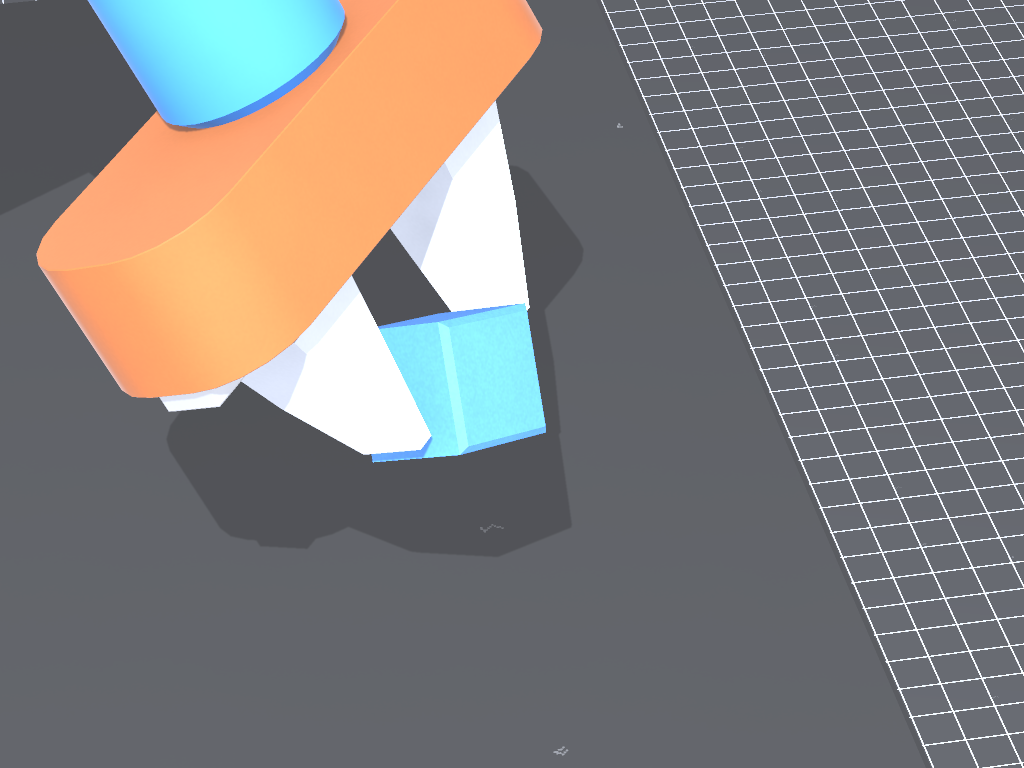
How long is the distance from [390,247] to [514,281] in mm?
240

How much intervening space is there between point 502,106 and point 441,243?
30.5 cm

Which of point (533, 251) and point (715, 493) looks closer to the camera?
point (715, 493)

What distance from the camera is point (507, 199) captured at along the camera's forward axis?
0.747 meters

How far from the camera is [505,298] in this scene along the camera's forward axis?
749 millimetres

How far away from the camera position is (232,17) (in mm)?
683

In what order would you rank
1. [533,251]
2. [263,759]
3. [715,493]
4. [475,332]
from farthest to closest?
[533,251]
[715,493]
[263,759]
[475,332]

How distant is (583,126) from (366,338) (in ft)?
1.108

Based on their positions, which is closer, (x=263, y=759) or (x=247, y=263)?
(x=247, y=263)

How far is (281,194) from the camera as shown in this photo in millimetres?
678

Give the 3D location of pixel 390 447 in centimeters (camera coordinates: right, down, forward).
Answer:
(-2.5, 1.3, 72.8)

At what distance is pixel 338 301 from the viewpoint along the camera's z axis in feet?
2.309

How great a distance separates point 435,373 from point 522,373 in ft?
0.073

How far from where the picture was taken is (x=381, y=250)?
986 millimetres

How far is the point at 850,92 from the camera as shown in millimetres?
2363

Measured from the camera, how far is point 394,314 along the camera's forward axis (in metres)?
0.960

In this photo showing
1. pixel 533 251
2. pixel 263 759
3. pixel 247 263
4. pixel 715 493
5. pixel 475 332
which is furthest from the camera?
pixel 533 251

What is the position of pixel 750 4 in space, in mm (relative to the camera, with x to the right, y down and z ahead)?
(165, -262, 2458)

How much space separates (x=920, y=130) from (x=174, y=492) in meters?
1.482

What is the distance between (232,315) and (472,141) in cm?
8.8

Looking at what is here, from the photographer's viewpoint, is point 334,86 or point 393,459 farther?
point 393,459

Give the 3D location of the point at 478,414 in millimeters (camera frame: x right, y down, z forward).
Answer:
(-7, 6, 731)

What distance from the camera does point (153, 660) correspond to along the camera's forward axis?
2.769 feet
